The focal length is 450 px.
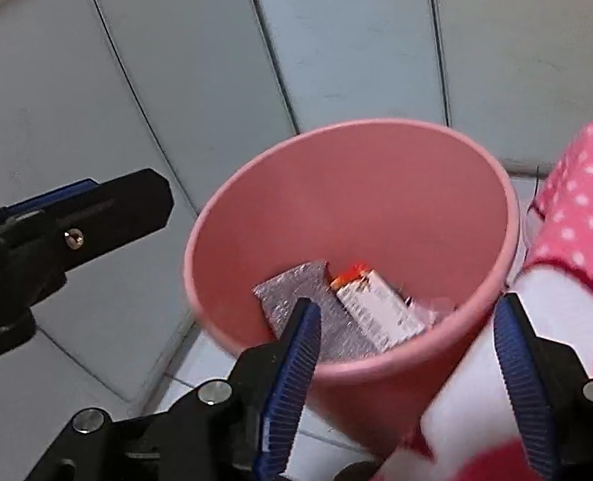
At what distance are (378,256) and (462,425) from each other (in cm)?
25.7

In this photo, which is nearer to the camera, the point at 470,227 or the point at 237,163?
the point at 470,227

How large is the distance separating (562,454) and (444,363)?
0.551 ft

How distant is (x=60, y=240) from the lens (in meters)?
0.104

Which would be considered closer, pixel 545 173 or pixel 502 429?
pixel 502 429

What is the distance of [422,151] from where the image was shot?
13.12 inches

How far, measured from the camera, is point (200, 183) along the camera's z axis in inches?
33.11

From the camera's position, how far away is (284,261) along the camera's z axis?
1.333 feet

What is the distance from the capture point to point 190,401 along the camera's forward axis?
0.082 m

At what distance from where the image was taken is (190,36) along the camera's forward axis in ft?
2.411

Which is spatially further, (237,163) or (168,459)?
(237,163)

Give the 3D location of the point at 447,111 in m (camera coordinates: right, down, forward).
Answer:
(0.297, -0.259, 0.835)

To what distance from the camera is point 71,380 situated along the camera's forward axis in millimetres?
630

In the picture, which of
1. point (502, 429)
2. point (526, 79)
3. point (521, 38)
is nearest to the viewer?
point (502, 429)

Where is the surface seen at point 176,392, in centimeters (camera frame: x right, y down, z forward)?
(-23.9, 28.9, 80.8)

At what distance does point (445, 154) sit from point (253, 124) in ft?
2.244

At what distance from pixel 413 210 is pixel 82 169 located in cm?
49.3

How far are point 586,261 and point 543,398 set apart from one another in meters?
0.170

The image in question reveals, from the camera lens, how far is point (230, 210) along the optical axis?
13.72 inches

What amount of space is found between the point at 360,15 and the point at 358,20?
0.040 ft

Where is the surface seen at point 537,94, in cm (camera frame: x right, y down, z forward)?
(43.5, -26.8, 70.7)

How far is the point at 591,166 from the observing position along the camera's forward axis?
235mm

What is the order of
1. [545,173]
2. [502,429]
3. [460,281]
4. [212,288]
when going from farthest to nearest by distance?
[545,173], [460,281], [212,288], [502,429]
